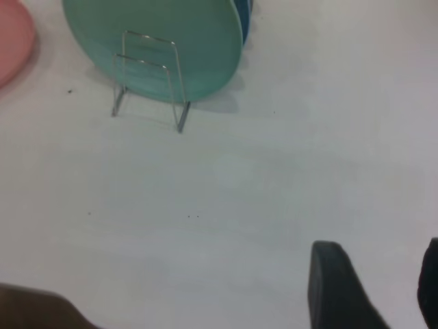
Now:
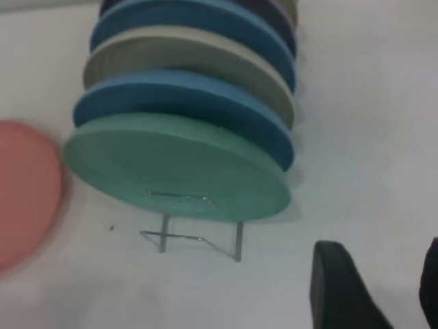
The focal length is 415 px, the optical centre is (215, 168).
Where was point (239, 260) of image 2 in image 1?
[182, 132]
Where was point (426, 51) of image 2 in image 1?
[348, 27]
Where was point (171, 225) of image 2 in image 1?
[126, 98]
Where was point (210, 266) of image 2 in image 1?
[155, 133]
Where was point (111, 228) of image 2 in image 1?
[70, 91]
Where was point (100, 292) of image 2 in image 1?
[48, 135]
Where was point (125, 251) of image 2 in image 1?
[79, 110]
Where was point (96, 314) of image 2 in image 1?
[41, 151]
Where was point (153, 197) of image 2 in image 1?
[121, 58]
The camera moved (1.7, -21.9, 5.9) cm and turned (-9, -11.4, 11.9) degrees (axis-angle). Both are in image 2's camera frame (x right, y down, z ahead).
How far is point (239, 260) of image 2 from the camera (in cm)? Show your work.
Match in image 1: (182, 132)
Lens distortion: small
Without the rotation = (182, 132) rotated by (9, 11.4, -11.9) degrees = (251, 64)
Disparity in y = 64 - 260 = -196 px
Pixels from centre = 64 - 168 = -104 px
Depth = (focal length * move down - pixels from centre * move ahead) / disparity = (415 * (-21.9) - (-104) * 5.9) / (-196) = (-9088.5 - (-613.6)) / (-196) = -8474.9 / (-196) = 43.2 cm
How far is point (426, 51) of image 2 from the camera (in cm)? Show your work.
Match in image 1: (348, 27)
Lens distortion: small
Without the rotation = (348, 27) rotated by (9, 11.4, -11.9) degrees = (415, -106)
Disparity in y = -106 - 51 = -157 px
Pixels from centre = -106 - 168 = -274 px
Depth = (focal length * move down - pixels from centre * move ahead) / disparity = (415 * (-21.9) - (-274) * 5.9) / (-157) = (-9088.5 - (-1616.6)) / (-157) = -7471.9 / (-157) = 47.6 cm
